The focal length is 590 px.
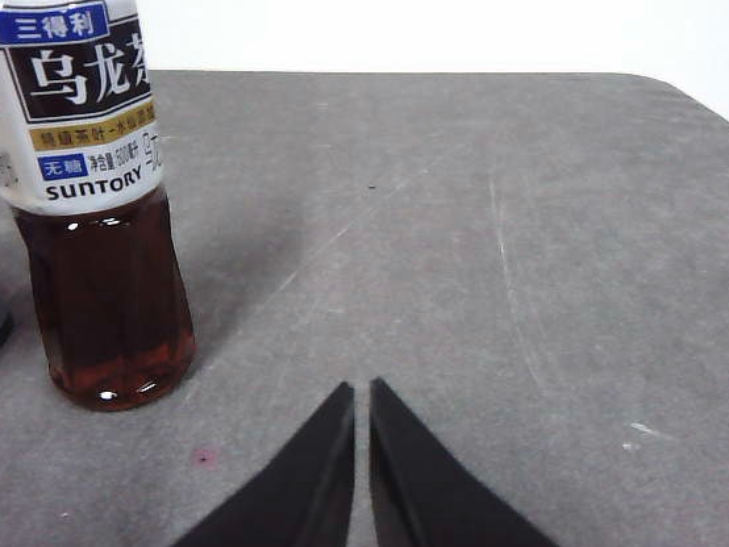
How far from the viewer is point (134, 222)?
0.732 feet

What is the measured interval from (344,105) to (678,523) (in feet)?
1.58

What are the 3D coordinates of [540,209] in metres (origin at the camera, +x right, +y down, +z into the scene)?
(0.130, -0.047, 0.441)

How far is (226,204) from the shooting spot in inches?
16.80

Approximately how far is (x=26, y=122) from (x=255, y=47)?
50.9cm

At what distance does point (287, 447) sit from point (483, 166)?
1.440 ft

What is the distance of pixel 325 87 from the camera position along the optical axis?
0.66 m

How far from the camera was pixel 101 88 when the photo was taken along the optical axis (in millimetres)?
190

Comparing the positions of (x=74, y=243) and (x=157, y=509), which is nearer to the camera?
(x=74, y=243)

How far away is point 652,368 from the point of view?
306 millimetres

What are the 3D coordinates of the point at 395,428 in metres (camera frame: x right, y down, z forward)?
(0.005, 0.026, 0.099)

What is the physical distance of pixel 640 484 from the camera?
250 millimetres

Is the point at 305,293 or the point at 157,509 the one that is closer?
the point at 157,509

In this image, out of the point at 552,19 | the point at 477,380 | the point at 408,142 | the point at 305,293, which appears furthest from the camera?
the point at 552,19

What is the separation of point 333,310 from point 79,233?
0.507 feet

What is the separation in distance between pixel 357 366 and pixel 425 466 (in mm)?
213

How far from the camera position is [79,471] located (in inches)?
9.51

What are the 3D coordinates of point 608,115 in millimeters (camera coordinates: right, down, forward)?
(256, -167, 623)

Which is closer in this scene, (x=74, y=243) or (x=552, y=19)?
(x=74, y=243)

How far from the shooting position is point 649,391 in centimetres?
29.4

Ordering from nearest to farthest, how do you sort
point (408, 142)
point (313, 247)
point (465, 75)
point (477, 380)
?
point (477, 380)
point (313, 247)
point (408, 142)
point (465, 75)

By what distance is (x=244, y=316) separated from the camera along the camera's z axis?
32.7 cm

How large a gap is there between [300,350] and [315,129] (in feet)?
0.98
